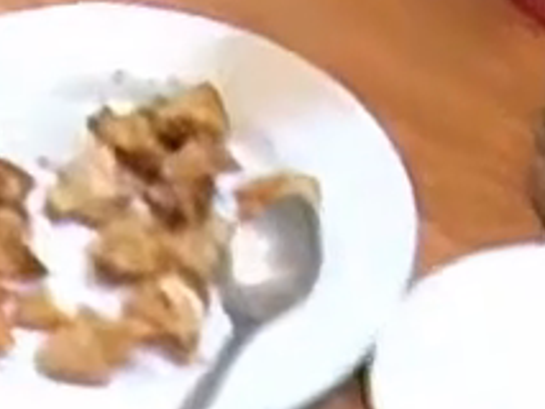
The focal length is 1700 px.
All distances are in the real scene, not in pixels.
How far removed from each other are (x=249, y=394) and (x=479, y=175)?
289 millimetres

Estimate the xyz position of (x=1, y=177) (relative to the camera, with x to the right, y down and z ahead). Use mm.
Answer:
(-110, -11, 693)

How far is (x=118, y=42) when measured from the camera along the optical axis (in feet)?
2.438

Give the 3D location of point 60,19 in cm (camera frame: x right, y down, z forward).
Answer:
(-9.2, -8.0, 74.2)

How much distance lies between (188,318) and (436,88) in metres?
0.274

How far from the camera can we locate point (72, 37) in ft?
2.433

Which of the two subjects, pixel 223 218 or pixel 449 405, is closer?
pixel 449 405

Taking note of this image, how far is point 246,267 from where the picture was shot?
67.5 centimetres

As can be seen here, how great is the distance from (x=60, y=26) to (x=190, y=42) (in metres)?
0.057

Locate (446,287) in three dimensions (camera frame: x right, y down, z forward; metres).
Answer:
(0.067, 0.032, 0.652)

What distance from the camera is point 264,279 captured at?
26.32 inches

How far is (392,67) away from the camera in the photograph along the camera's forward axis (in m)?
0.874

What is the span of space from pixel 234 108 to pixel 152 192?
2.25 inches

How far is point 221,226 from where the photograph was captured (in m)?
0.689

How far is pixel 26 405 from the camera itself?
0.625 m

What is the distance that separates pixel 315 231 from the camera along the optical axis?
2.252 ft

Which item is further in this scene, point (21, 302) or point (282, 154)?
point (282, 154)

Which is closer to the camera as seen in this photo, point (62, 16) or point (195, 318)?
point (195, 318)

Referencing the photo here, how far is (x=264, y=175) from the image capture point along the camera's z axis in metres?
0.706

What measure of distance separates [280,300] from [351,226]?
0.053m

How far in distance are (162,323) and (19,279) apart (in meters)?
0.070
